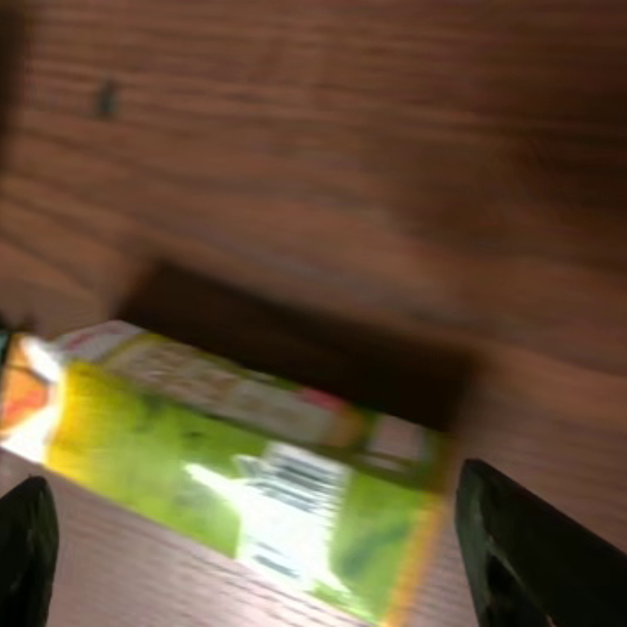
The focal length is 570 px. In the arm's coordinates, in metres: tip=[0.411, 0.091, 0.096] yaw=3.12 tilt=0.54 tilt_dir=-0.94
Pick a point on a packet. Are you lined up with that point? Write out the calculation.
Packet: at (276, 471)
Going straight down, the gripper lands at: (318, 442)
Gap right in the picture ≈ -0.010 m
Gap up in the picture ≈ -0.007 m
Picture right, in the arm's axes = (cos(yaw), sin(yaw)) = (cos(3.12), sin(3.12)) = (-1.000, 0.022)
Picture up, in the arm's axes = (-sin(yaw), cos(yaw)) = (-0.022, -1.000)
Move = gap right × picture right + gap up × picture up = -0.010 × (-1.000, 0.022) + (-0.007) × (-0.022, -1.000) = (0.010, 0.007) m
New position = tip + move = (0.411, 0.091) + (0.010, 0.007) = (0.421, 0.098) m
Distance to move = √(0.010² + 0.007²) = 0.012 m
Lined up (within 0.02 m)? 0.012 < 0.02, so yes
